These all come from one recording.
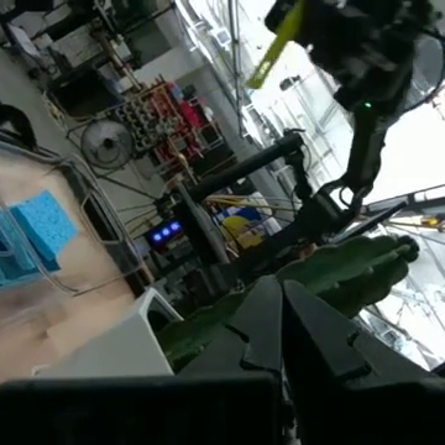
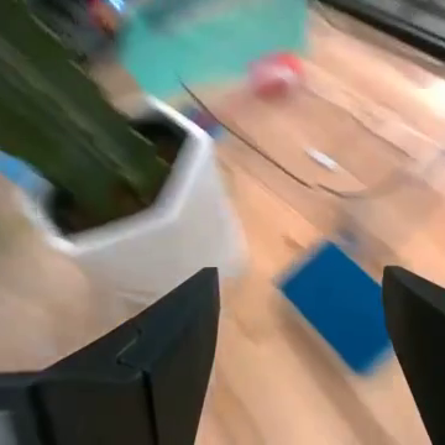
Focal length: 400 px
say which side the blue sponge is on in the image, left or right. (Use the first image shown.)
left
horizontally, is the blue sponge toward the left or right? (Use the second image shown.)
right
